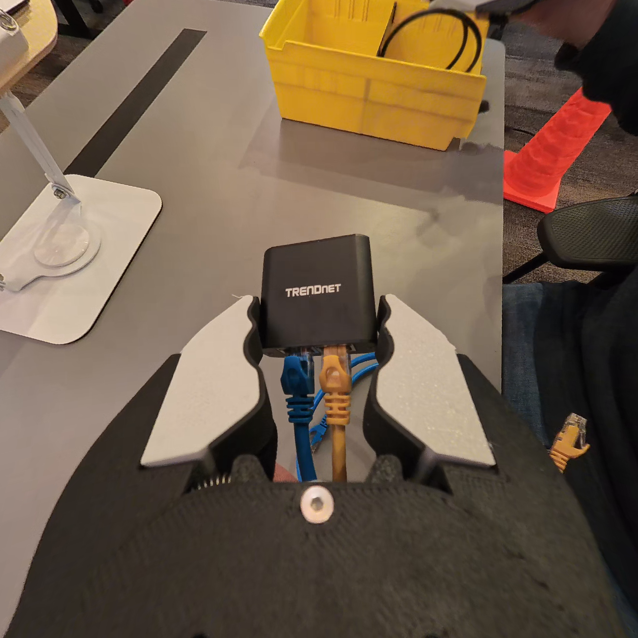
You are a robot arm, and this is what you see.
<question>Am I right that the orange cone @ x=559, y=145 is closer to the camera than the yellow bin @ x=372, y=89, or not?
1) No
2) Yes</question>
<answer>1</answer>
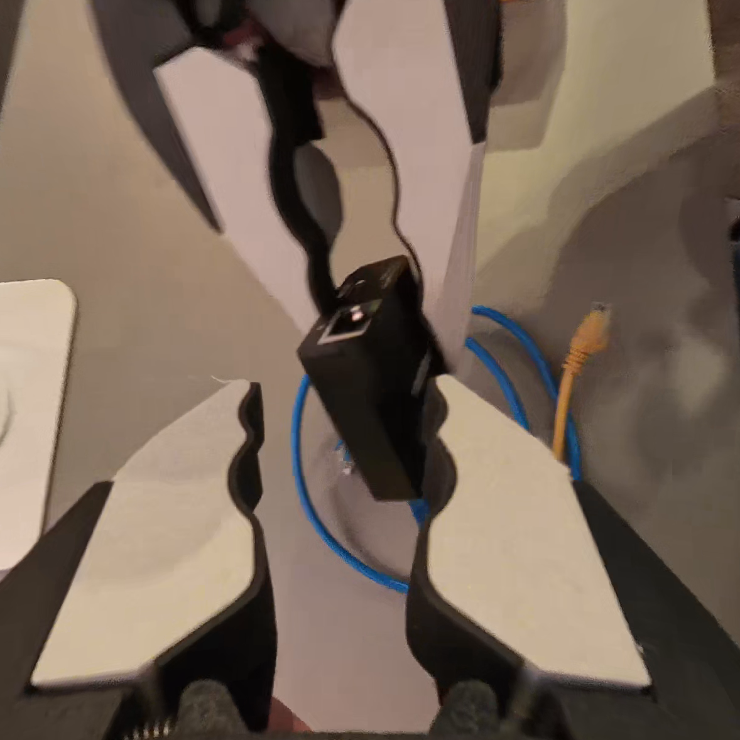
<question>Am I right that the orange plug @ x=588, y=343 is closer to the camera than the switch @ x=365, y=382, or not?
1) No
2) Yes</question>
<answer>1</answer>
